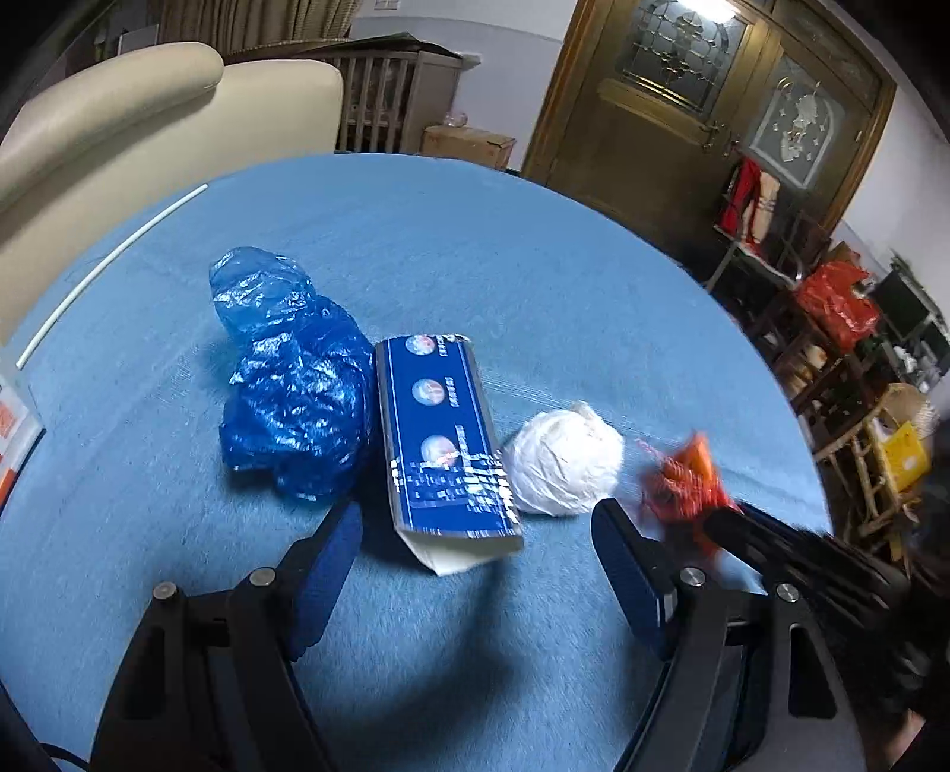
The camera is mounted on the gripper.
The Euclidean distance from the cloth at pixel [456, 676] to the white bag at pixel [565, 456] measures 0.105 metres.
The cardboard box at pixel [450, 494] lies at roughly 0.112 metres from the camera.
Side to side, the width of the cardboard box at pixel [450, 494] is about 0.038 metres.
Relative to the camera, the white bag at pixel [565, 456] sits at a depth of 0.150 metres.
Measured along its longest side, the cardboard box at pixel [450, 494] is about 0.099 metres.
